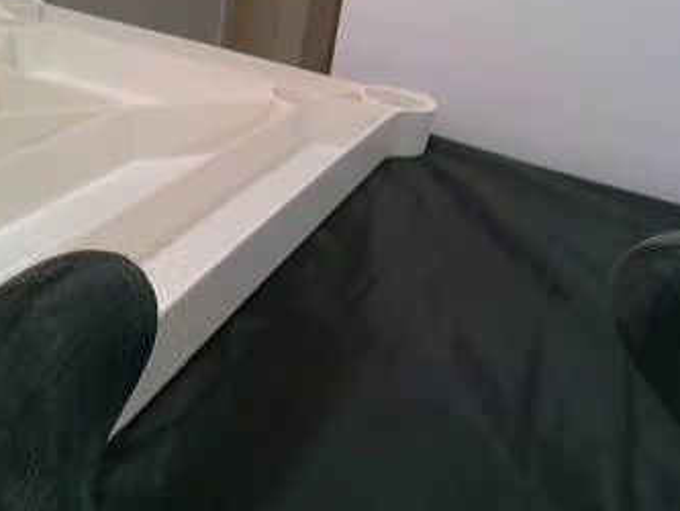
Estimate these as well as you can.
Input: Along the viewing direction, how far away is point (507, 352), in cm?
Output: ~36 centimeters
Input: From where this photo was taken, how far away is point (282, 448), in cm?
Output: ~27 centimeters
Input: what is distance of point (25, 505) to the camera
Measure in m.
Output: ~0.07 meters
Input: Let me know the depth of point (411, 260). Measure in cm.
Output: ~43 centimeters
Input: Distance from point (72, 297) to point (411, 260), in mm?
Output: ~353 millimeters
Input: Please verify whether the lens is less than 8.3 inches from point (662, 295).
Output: yes
